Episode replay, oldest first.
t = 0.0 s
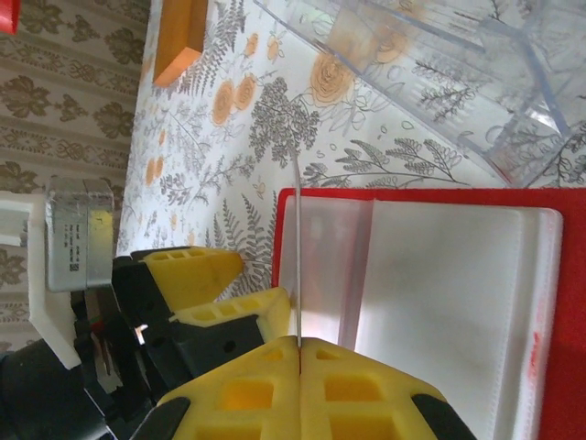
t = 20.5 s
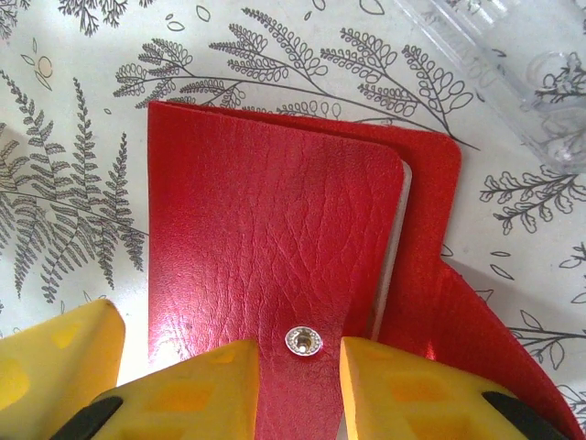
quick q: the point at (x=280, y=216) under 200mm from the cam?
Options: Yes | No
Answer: Yes
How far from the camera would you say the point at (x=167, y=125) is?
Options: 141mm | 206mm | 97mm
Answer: 97mm
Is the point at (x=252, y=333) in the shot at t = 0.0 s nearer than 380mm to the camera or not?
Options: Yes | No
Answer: Yes
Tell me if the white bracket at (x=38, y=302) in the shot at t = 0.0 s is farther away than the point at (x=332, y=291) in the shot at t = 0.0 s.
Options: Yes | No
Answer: No
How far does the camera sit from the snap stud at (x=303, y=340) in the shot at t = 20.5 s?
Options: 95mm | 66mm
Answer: 95mm
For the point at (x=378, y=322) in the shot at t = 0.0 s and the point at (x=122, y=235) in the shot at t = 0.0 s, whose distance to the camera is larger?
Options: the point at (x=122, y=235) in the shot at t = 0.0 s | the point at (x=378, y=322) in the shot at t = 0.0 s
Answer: the point at (x=122, y=235) in the shot at t = 0.0 s
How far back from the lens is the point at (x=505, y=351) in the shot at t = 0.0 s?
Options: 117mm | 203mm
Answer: 117mm
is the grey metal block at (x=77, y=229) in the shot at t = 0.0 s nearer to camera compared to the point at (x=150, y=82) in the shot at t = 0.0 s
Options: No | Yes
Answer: Yes
